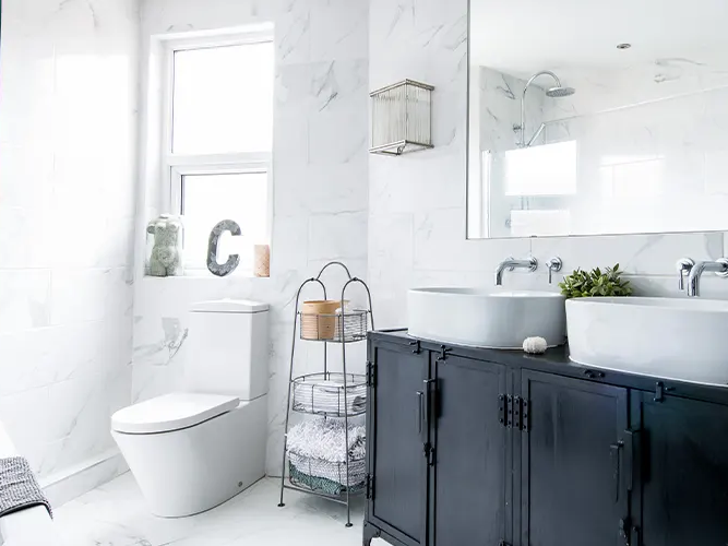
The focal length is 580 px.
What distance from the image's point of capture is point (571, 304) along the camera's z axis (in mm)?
1435

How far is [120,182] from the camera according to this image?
3246 mm

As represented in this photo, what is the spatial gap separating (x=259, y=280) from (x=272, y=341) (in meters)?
0.32

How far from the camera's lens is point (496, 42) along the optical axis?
86.1 inches

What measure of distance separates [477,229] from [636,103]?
75 cm

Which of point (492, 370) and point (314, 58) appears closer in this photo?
point (492, 370)

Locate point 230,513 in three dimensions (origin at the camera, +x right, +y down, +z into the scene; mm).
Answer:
(-563, 1048, 2633)

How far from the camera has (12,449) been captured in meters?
1.89

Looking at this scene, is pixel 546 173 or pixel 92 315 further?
pixel 92 315

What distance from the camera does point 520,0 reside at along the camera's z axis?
6.90 ft

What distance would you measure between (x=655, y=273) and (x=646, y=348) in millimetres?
495

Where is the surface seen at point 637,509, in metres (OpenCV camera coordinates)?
(0.63, 0.54, 1.26)

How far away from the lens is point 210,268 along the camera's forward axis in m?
3.23

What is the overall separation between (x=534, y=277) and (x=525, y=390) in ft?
1.95

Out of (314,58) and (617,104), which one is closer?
(617,104)

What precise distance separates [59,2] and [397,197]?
5.95 feet

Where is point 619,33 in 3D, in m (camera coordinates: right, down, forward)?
(0.83, -0.78, 1.79)

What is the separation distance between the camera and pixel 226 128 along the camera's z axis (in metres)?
3.34

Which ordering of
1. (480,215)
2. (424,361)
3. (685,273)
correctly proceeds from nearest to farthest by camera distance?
(685,273) < (424,361) < (480,215)

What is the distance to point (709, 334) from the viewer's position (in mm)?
1128

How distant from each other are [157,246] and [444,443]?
6.87 ft

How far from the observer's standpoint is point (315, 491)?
2573mm

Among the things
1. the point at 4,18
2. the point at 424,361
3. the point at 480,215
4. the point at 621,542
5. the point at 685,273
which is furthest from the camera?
the point at 4,18
